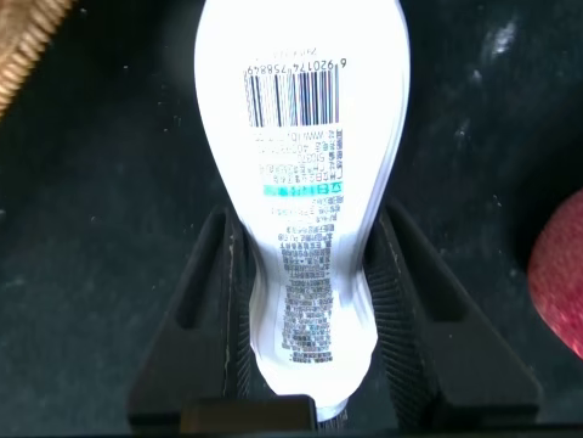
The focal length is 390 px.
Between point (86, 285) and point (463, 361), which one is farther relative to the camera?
point (86, 285)

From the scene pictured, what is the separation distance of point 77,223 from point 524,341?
7.54 inches

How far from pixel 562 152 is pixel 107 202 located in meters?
0.159

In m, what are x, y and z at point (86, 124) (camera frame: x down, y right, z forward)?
(-0.030, -0.066, 0.122)

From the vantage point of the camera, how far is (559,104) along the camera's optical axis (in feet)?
0.428

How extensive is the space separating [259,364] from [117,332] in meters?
0.075

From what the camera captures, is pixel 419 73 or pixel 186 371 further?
pixel 419 73

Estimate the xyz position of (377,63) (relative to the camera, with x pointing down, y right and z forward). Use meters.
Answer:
(-0.032, 0.017, 0.081)

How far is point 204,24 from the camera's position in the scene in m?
0.080

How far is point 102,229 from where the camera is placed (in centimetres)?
13.9

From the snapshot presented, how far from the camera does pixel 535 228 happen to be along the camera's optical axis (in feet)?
0.499

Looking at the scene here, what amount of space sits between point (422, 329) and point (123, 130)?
0.105 m

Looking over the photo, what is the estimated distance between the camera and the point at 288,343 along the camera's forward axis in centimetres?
11.5

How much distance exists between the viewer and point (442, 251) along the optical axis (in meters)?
0.153

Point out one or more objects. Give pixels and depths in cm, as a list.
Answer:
- white bottle (303, 183): 9.1 cm

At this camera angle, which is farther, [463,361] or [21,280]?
[21,280]

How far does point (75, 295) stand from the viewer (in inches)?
5.94

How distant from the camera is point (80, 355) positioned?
0.165m
